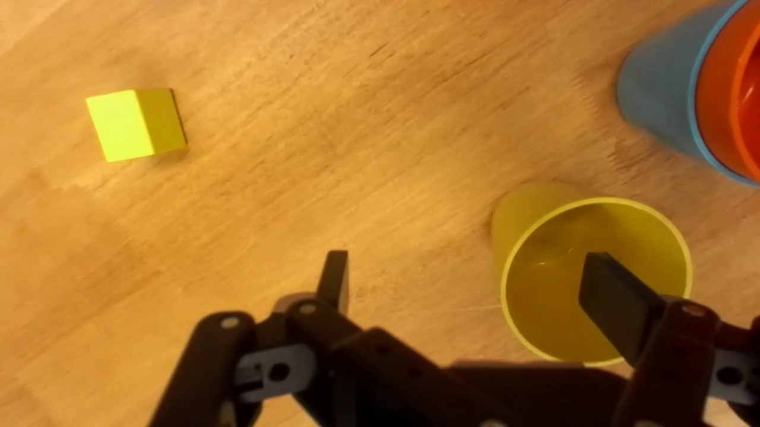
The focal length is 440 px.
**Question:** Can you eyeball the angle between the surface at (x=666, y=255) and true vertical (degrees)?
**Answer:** roughly 10°

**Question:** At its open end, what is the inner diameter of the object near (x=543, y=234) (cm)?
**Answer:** roughly 7.1 centimetres

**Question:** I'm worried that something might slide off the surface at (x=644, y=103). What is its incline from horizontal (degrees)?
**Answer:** roughly 81°

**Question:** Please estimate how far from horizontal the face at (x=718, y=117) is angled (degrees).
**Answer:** roughly 88°

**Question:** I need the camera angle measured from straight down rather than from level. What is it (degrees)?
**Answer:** roughly 17°

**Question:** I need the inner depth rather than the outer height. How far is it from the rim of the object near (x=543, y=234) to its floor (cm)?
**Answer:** roughly 8.3 centimetres

